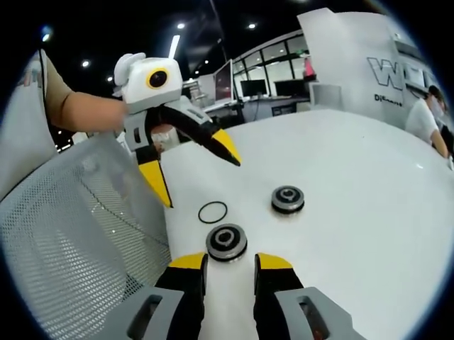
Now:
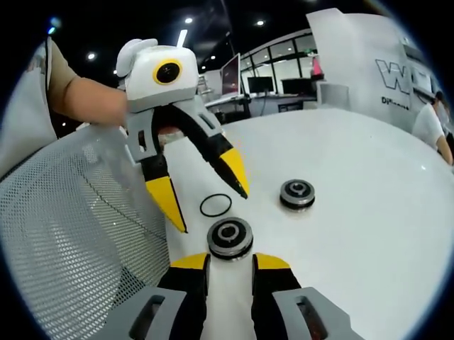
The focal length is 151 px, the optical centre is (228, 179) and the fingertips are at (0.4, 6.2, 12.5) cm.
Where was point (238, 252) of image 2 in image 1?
[234, 254]
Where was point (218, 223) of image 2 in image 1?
[215, 229]
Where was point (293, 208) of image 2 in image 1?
[284, 213]
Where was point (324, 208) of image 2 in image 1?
[316, 210]
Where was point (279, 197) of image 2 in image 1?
[271, 203]
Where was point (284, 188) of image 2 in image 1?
[275, 195]
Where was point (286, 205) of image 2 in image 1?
[278, 211]
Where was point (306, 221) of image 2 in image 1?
[297, 224]
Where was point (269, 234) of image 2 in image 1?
[262, 237]
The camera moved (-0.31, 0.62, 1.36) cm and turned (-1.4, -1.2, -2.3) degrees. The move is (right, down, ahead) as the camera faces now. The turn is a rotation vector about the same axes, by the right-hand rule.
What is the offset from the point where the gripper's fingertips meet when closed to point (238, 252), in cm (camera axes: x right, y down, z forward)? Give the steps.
Match in image 1: (234, 254)
Lens distortion: small
Without the rotation = (234, 254) rotated by (1.4, 1.2, 2.3) degrees = (234, 250)
Shift in x = 234 - 238 = -4 px, too small to triangulate
Estimated depth ≈ 11.6 cm
Right of the camera ≈ 0.8 cm
Down from the camera ≈ 6.1 cm
Offset = (right, down, depth) - fingertips = (0.8, 6.1, 11.6) - (0.4, 6.2, 12.5) = (0.4, -0.1, -0.9) cm
Between the fingers? yes
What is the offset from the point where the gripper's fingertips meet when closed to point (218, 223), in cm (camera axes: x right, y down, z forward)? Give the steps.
Match in image 1: (215, 229)
Lens distortion: small
Without the rotation = (215, 229) rotated by (1.4, 1.2, 2.3) degrees = (216, 224)
Shift in x = 216 - 218 = -2 px, too small to triangulate
Estimated depth ≈ 14.3 cm
Right of the camera ≈ -1.1 cm
Down from the camera ≈ 4.3 cm
Offset = (right, down, depth) - fingertips = (-1.1, 4.3, 14.3) - (0.4, 6.2, 12.5) = (-1.5, -1.9, 1.8) cm
Between the fingers? no
